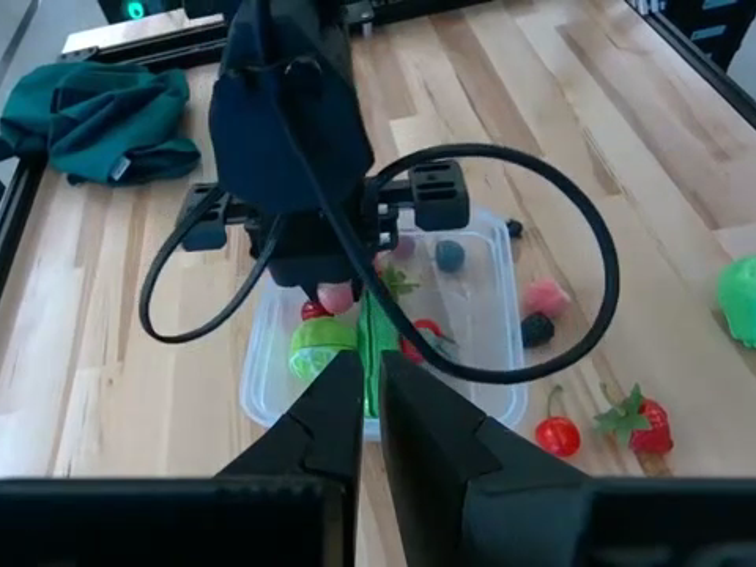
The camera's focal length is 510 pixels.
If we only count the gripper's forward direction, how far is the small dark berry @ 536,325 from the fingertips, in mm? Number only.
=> 242
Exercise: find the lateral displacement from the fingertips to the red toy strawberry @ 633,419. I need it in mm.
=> right 179
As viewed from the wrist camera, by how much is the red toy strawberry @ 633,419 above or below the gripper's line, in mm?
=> down 130
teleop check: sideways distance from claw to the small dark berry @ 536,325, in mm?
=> right 137
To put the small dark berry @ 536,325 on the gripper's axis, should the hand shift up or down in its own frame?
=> down
